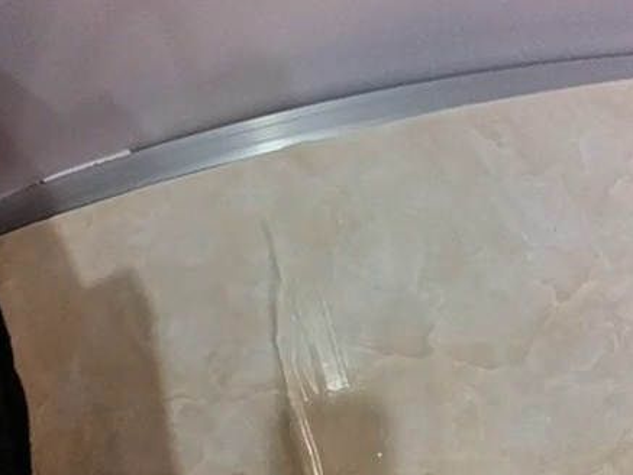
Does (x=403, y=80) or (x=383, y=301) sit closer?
(x=383, y=301)

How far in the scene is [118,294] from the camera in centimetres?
16.7

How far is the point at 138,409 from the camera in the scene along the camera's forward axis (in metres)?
0.15

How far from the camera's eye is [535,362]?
0.489ft

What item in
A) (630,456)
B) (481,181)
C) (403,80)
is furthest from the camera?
(403,80)

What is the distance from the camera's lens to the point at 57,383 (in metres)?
0.15

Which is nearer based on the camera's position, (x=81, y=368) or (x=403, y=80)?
(x=81, y=368)

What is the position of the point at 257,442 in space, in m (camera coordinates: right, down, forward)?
(-0.019, 0.064, 0.144)

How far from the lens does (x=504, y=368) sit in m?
0.15

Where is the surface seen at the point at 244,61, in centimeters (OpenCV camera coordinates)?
(-2.7, -6.6, 17.7)

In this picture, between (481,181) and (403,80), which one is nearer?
(481,181)

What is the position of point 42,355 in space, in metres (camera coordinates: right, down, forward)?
(-0.101, 0.042, 0.158)

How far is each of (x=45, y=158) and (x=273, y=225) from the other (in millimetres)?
105

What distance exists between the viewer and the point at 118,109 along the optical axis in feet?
0.59

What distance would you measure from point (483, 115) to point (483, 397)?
11.3cm

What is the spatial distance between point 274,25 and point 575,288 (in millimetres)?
143

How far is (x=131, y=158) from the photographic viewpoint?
193 millimetres

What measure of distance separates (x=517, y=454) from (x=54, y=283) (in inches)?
6.90

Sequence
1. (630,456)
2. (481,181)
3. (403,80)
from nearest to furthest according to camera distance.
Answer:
1. (630,456)
2. (481,181)
3. (403,80)

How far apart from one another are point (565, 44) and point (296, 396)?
19.6 centimetres

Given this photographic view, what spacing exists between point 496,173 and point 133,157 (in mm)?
145

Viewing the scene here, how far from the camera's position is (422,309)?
0.16m

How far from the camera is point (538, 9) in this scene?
181 mm
